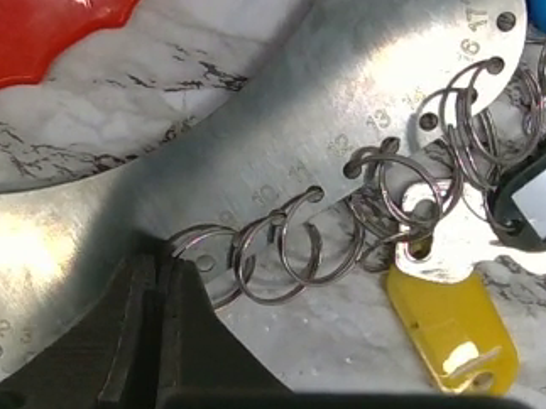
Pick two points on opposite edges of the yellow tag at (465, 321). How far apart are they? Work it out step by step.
True span ~ 2.2 cm
Edges: (415, 347), (494, 307)
Span in the image = sqrt((494 - 415)**2 + (347 - 307)**2) = 89 px
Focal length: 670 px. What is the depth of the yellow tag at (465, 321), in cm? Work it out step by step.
Distance = focal length * true span / span in the image = 670 * 2.2 / 89 = 16.6 cm
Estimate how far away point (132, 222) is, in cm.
15.3
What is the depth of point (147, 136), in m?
0.153
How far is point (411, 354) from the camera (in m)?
0.171
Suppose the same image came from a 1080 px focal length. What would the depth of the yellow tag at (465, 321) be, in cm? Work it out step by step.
Distance = focal length * true span / span in the image = 1080 * 2.2 / 89 = 26.7 cm
